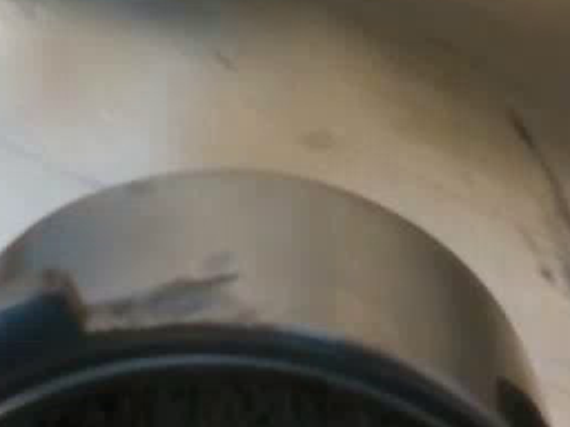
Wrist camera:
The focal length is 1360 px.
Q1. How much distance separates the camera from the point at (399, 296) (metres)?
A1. 0.103 m

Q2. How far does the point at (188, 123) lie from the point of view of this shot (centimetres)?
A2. 23.8 cm

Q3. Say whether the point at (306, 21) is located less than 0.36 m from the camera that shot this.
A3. Yes

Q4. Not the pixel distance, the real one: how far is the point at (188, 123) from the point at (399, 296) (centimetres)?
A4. 13.9 cm

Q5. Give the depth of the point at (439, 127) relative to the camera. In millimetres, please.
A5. 237 mm

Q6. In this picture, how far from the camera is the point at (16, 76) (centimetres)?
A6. 23.6 cm

